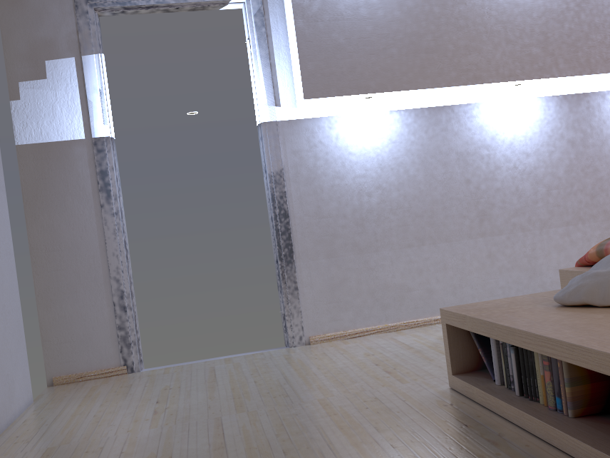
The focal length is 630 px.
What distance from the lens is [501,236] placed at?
388cm

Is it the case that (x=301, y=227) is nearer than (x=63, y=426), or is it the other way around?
(x=63, y=426)

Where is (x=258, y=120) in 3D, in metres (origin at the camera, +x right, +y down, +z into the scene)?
(-0.27, -0.63, 3.68)

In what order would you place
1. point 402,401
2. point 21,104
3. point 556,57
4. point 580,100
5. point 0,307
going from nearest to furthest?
point 402,401 < point 0,307 < point 21,104 < point 556,57 < point 580,100

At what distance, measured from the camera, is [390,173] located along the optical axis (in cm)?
377

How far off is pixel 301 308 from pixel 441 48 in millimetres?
1696

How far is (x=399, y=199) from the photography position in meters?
3.78

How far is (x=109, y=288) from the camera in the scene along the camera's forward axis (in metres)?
3.49

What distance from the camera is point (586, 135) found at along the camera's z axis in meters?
4.00

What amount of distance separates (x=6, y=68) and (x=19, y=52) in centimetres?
11

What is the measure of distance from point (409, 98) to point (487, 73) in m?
0.47

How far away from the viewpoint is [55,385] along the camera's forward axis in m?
3.41

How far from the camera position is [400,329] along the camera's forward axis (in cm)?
374

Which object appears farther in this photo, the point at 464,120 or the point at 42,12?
the point at 464,120

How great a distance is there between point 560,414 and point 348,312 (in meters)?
2.00

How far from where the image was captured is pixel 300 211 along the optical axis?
12.1 ft

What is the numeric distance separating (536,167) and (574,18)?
0.90m

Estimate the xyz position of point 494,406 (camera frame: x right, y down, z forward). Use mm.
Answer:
(611, 570, 2016)

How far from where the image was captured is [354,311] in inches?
146

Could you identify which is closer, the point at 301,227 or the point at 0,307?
the point at 0,307

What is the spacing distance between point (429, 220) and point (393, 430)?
200cm

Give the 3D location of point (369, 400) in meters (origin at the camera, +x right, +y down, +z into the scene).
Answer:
(0.24, 0.64, 2.36)

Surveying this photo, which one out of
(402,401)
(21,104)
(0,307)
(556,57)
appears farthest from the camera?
(556,57)
